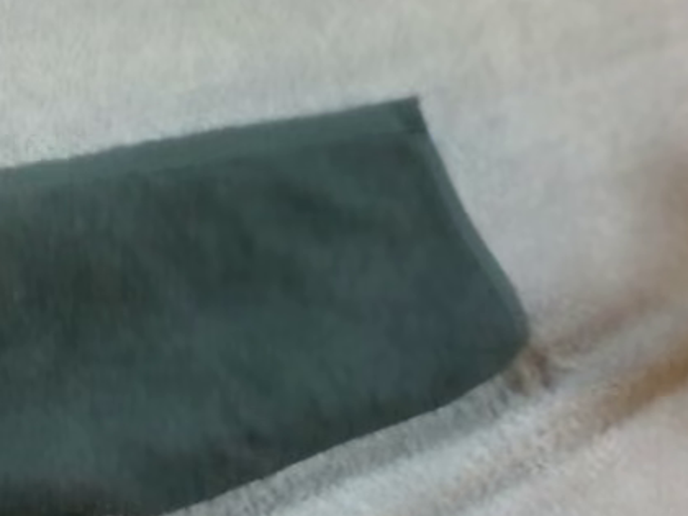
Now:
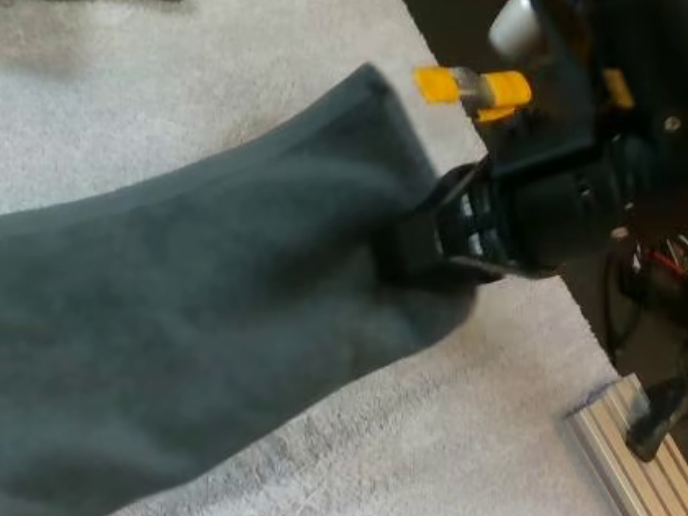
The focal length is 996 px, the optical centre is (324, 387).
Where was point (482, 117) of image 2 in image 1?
out of view
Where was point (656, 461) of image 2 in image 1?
out of view
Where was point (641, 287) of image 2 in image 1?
out of view
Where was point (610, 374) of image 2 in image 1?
out of view
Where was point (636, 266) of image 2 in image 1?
out of view
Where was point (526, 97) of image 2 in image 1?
out of view
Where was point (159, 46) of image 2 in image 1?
out of view
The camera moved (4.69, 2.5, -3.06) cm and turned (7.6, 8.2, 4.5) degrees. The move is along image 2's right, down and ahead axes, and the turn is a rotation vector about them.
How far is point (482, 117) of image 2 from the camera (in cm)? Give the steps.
Same point in image 1: out of view, so can't triangulate
Depth by eye ≈ 78.9 cm
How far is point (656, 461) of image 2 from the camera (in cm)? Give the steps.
Same point in image 1: out of view, so can't triangulate
Depth by eye ≈ 67.4 cm
